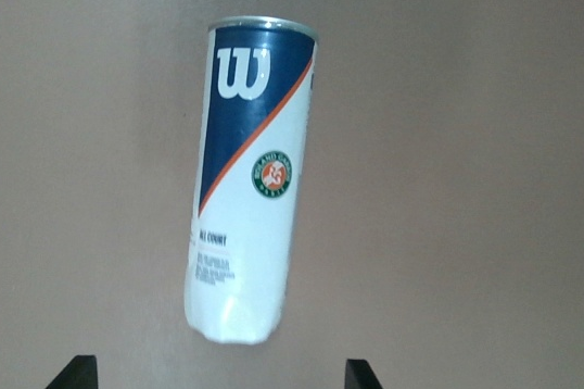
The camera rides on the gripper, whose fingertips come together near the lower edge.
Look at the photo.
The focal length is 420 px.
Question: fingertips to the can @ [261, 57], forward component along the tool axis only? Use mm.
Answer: Around 105 millimeters

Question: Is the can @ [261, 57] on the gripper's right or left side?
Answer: Right

